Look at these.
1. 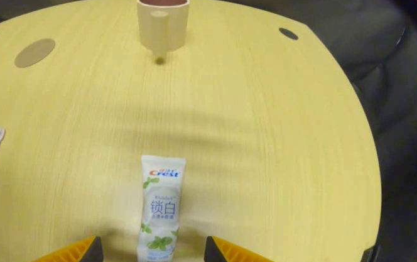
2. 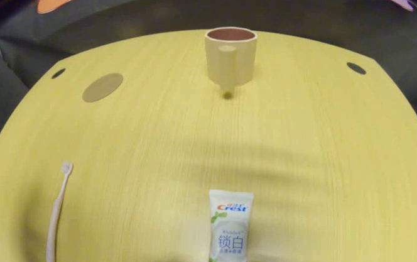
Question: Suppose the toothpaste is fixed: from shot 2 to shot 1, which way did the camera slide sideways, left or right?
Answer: right

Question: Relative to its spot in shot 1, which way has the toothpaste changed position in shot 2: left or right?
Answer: right

